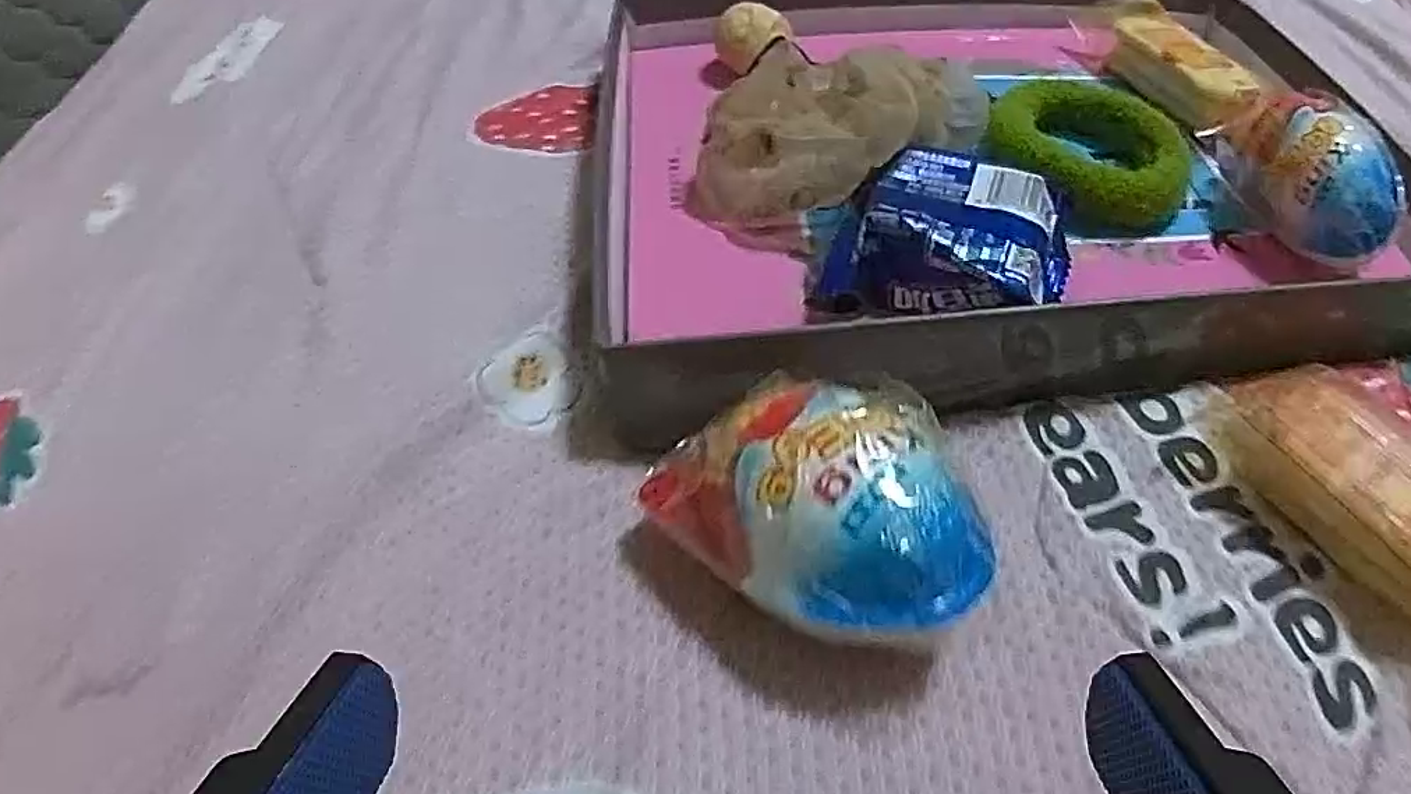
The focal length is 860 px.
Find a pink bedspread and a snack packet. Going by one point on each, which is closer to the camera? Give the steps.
Pink bedspread: at (216, 401), depth ≈ 23.2 cm
Snack packet: at (828, 503), depth ≈ 15.8 cm
Compare the depths: 15.8 < 23.2
Closer to the camera: snack packet
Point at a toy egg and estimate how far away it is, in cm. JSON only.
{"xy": [1308, 168], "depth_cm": 23.0}
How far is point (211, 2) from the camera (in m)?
0.483
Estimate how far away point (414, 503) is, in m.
0.209
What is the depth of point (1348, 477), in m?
0.169
